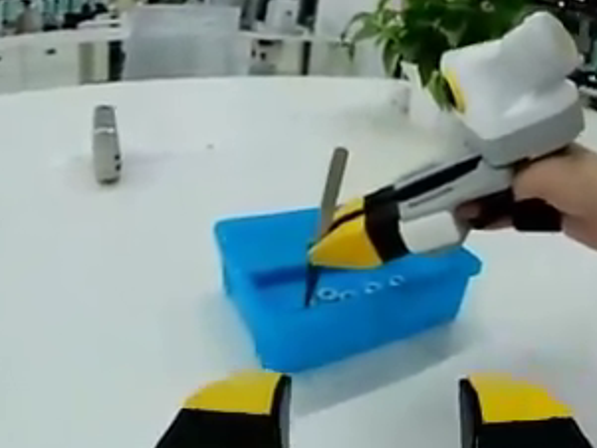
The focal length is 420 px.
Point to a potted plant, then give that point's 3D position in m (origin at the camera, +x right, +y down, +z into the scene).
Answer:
(441, 24), at (0.235, -0.338, 0.621)

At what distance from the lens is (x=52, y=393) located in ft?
0.706

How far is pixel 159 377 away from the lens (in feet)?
0.796

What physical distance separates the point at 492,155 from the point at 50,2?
537.7 cm

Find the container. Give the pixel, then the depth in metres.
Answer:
(260,268), 0.336 metres

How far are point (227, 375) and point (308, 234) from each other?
0.138 meters

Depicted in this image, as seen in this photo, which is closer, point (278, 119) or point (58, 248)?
point (58, 248)

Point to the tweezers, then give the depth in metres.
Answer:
(322,224), 0.264 metres

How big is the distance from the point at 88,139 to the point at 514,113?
0.613 meters

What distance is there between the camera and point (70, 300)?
0.291m

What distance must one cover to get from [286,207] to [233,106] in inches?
17.68

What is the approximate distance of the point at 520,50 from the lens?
0.571ft

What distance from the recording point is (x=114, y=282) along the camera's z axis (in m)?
0.318

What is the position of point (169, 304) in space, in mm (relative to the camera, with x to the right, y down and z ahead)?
(-99, 62, 305)

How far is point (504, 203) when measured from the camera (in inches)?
8.25

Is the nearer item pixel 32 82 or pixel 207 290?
pixel 207 290

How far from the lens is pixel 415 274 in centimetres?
34.6

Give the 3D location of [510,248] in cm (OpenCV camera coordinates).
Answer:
(22.2, 3.1, 40.2)

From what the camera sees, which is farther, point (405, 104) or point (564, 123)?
point (405, 104)

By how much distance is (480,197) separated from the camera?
0.683ft
